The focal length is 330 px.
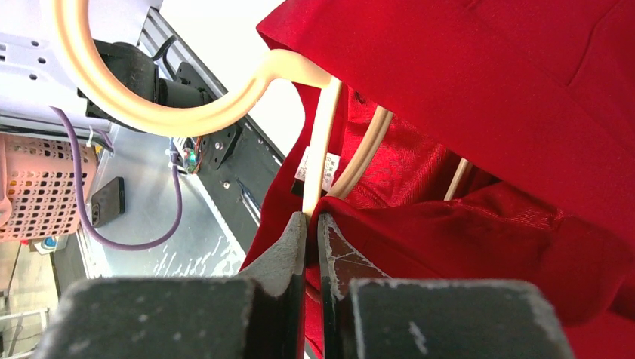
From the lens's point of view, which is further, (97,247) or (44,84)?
(97,247)

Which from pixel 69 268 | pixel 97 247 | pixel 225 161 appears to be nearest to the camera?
pixel 225 161

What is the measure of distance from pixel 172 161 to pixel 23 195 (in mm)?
407

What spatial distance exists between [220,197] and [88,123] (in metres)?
0.46

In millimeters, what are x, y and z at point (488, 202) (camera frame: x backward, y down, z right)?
(-208, 15, 109)

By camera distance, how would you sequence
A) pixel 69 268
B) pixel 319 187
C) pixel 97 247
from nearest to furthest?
pixel 319 187, pixel 97 247, pixel 69 268

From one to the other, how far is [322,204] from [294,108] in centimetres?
23.7

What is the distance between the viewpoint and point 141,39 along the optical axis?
0.64m

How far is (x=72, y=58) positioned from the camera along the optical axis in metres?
0.09

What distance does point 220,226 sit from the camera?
16.65 inches

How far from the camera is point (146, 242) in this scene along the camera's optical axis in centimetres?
56.0

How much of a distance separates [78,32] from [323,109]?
75 mm

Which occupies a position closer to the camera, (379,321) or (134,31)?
(379,321)

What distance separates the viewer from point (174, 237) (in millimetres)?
476

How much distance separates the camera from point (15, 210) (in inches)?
26.26

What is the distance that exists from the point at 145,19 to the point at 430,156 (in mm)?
649

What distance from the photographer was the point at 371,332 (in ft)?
0.10

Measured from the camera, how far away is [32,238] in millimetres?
738

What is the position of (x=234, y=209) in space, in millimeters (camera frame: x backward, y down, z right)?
(-404, 37, -103)

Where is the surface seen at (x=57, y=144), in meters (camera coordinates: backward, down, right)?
(-0.691, -0.075, -0.558)

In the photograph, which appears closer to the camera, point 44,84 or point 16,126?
point 44,84

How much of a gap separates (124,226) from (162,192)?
0.539ft

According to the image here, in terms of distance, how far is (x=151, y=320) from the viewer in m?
0.03
